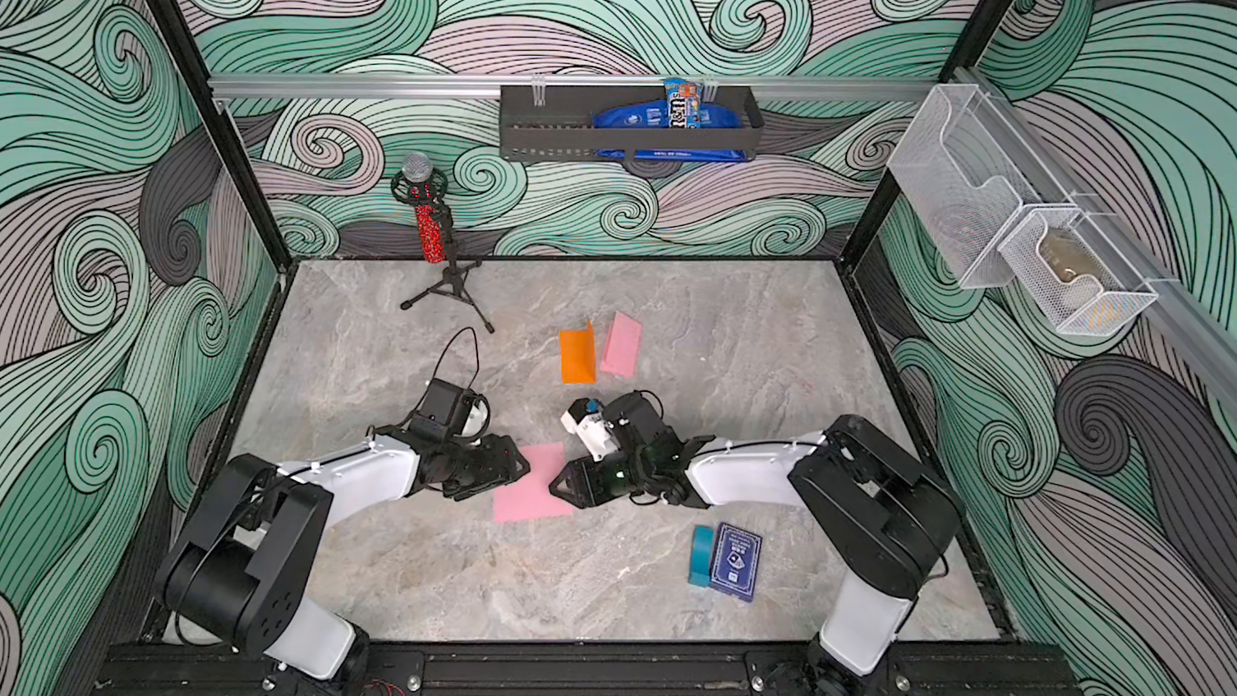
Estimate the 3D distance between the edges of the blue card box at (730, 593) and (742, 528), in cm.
9.0
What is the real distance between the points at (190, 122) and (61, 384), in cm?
47.2
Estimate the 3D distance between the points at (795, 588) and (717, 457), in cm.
32.7
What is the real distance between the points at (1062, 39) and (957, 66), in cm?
15.4
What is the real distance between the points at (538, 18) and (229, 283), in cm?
70.9
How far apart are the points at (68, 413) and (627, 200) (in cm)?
93.6
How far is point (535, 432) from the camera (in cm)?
98.3
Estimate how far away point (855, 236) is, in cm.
122.4
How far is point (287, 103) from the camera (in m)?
1.02
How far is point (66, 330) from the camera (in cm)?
70.9
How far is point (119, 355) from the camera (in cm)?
80.0
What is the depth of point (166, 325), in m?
0.90
